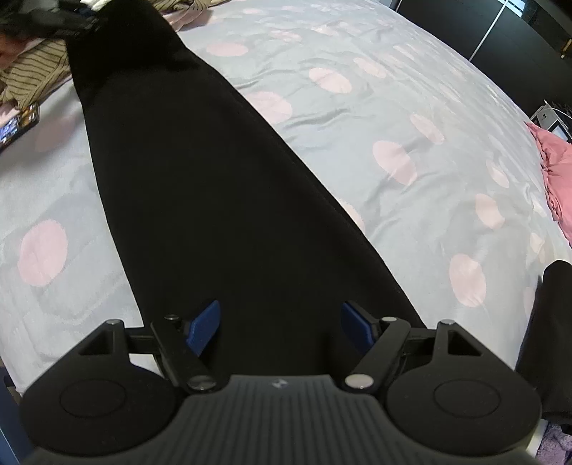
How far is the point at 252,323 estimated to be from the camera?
0.17m

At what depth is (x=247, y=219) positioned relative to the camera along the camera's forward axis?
0.21m

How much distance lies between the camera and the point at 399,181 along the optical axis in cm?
29.8

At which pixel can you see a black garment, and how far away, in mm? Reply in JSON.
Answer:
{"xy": [200, 172], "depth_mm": 227}

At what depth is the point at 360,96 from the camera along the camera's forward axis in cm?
36.7

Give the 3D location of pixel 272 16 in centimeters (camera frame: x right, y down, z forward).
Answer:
(-2.0, -54.1, 48.0)

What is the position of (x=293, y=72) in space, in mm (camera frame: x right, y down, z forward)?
(19, -260, 357)

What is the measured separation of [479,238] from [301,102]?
30.6 centimetres

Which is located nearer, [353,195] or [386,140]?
[353,195]

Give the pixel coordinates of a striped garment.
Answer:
(32, 73)

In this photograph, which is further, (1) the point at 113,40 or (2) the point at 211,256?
(1) the point at 113,40

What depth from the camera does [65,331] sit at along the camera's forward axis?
161mm

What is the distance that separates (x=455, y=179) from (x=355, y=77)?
0.24m

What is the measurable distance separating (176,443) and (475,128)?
0.68 m

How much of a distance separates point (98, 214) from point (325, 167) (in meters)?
0.24

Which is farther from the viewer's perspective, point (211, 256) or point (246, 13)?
point (246, 13)

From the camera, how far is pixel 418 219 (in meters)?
0.28

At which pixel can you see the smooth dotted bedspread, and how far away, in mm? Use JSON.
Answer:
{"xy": [411, 118], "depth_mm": 376}

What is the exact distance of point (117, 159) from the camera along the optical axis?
0.729 feet

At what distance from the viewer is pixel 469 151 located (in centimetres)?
38.6
